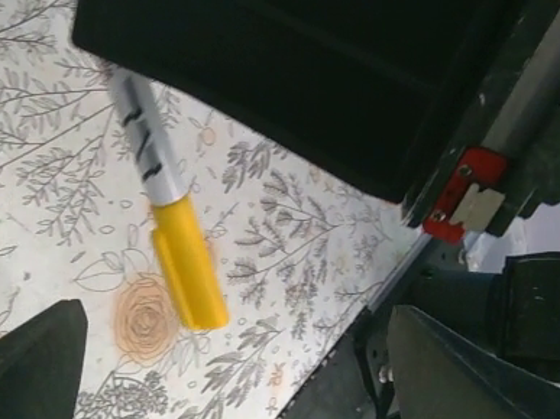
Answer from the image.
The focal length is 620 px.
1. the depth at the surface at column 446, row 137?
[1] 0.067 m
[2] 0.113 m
[2] 0.113 m
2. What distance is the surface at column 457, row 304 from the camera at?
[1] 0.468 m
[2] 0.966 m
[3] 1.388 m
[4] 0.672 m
[1] 0.468 m
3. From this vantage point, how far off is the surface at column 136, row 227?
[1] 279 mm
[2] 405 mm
[1] 279 mm
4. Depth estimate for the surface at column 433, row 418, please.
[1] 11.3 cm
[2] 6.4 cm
[1] 11.3 cm
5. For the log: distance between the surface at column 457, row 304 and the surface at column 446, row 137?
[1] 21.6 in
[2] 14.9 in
[2] 14.9 in
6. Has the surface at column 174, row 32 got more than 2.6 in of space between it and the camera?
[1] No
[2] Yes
[2] Yes
